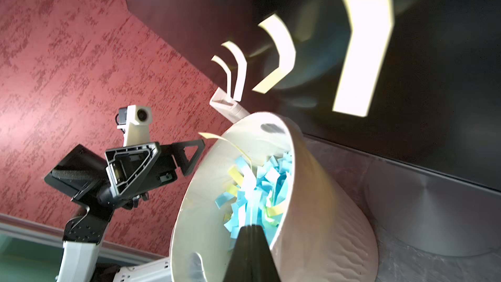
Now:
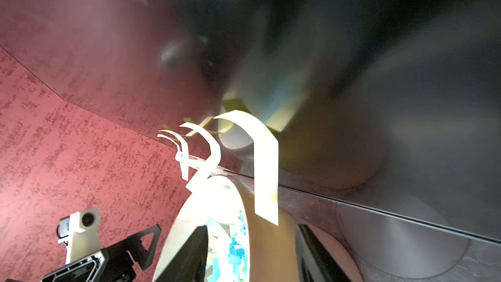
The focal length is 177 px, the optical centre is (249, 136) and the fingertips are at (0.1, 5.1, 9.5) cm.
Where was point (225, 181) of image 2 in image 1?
[269, 118]
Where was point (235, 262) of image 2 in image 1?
[262, 193]
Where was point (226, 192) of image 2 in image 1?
[262, 134]
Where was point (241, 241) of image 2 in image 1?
[272, 177]
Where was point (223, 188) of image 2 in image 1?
[261, 129]
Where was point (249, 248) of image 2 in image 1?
[295, 168]
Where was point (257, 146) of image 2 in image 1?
[357, 36]
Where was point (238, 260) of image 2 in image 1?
[264, 192]
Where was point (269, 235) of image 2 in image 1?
[310, 167]
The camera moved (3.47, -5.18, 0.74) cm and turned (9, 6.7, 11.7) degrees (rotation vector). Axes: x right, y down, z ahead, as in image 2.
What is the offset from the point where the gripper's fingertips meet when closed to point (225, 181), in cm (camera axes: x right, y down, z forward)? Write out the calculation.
Match in image 1: (269, 118)
Lens distortion: small, but non-square pixels can throw off triangulation
Depth by eye ≈ 29.8 cm
Right of the camera ≈ -4.0 cm
Down from the camera ≈ 7.1 cm
Offset = (right, down, depth) − fingertips = (-4.0, 7.1, 29.8) − (0.1, 5.1, 9.5) = (-4.1, 2.0, 20.3) cm
Between the fingers? no
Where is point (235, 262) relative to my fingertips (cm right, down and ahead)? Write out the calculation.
Match in image 1: (262, 193)
Lens distortion: small, but non-square pixels can throw off triangulation
Depth by eye ≈ 28.1 cm
Right of the camera ≈ -2.2 cm
Down from the camera ≈ 18.8 cm
Offset = (right, down, depth) − fingertips = (-2.2, 18.8, 28.1) − (0.1, 5.1, 9.5) = (-2.3, 13.7, 18.6) cm
Between the fingers? no
